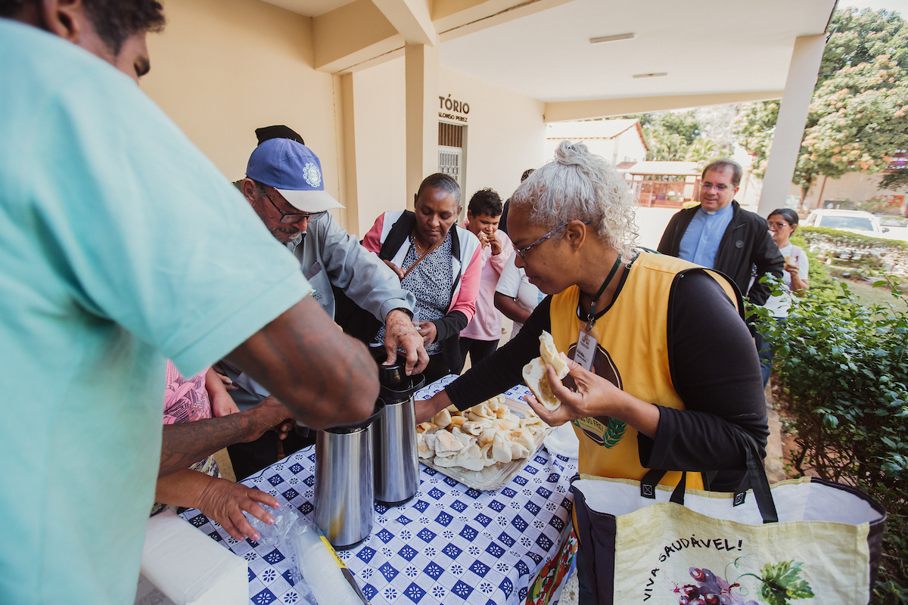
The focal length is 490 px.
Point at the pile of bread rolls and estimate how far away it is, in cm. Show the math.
Position in the image: (477, 435)
Edge pixels: (417, 442), (548, 427)
Apparent size = √((548 − 417)² + (442 − 427)²) = 132 px
Real size ≈ 30.4 cm
Distance = focal length × real size ÷ apparent size = 490 × 30.4 ÷ 132 = 112.8 cm
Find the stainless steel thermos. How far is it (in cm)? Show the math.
Position in the image: (346, 481)
Edge pixels: (339, 548), (378, 399)
Apparent size = √((378 − 339)² + (548 − 399)²) = 154 px
Real size ≈ 26.1 cm
Distance = focal length × real size ÷ apparent size = 490 × 26.1 ÷ 154 = 83.0 cm
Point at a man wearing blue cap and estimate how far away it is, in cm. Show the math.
Position in the image: (323, 268)
Edge pixels: (304, 145), (309, 442)
Apparent size = √((309 − 304)² + (442 − 145)²) = 297 px
Real size ≈ 80.4 cm
Distance = focal length × real size ÷ apparent size = 490 × 80.4 ÷ 297 = 132.6 cm
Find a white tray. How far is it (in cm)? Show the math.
Position in the image: (496, 469)
Edge pixels: (461, 482), (546, 426)
Apparent size = √((546 − 461)² + (482 − 426)²) = 102 px
Real size ≈ 21.8 cm
Distance = focal length × real size ÷ apparent size = 490 × 21.8 ÷ 102 = 104.7 cm
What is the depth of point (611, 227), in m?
0.916
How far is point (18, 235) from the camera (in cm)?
36.6
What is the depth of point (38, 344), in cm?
38.8
